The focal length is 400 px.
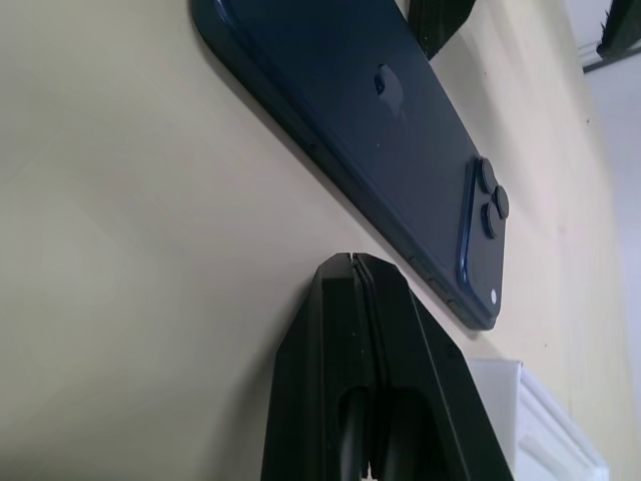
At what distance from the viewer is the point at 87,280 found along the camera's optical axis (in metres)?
0.063

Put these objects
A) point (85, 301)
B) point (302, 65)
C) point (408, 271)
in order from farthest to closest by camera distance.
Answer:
1. point (408, 271)
2. point (302, 65)
3. point (85, 301)

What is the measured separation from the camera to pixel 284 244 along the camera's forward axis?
3.57 inches

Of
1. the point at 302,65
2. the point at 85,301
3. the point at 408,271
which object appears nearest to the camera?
the point at 85,301

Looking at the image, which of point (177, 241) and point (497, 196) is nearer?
point (177, 241)

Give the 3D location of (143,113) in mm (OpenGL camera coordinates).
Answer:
(-31, 23, -72)

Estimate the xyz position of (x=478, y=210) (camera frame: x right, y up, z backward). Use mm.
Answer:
(66, 12, -159)

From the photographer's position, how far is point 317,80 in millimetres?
95

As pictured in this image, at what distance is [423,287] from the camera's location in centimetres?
14.5

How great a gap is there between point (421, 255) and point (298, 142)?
0.055 metres

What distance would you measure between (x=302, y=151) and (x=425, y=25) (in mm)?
98

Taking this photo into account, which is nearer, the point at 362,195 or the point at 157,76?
the point at 157,76

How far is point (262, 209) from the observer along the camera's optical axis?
0.087 metres

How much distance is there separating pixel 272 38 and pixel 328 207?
0.137ft

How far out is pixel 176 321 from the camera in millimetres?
69

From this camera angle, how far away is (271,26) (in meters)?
0.088

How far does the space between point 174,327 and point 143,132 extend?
3.6 centimetres

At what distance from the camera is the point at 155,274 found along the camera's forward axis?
70 mm

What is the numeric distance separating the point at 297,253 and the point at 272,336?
0.020m

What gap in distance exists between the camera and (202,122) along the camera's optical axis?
0.080 m

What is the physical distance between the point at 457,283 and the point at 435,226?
2.5 centimetres

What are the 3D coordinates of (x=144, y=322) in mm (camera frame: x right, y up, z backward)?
(-29, -14, -66)

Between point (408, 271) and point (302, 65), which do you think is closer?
point (302, 65)
